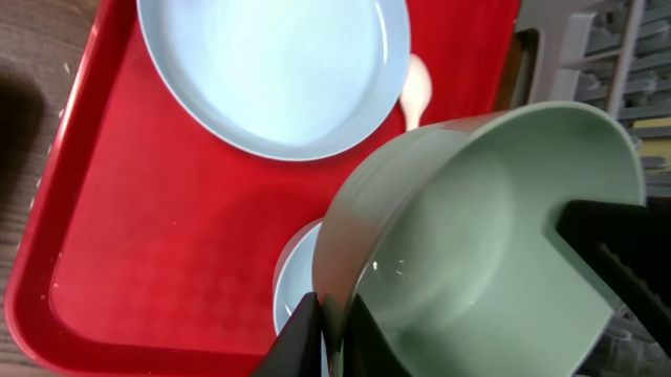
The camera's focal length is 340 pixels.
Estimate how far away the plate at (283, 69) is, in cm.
23.9
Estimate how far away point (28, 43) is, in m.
0.187
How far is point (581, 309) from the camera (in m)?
0.134
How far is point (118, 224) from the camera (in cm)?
20.9
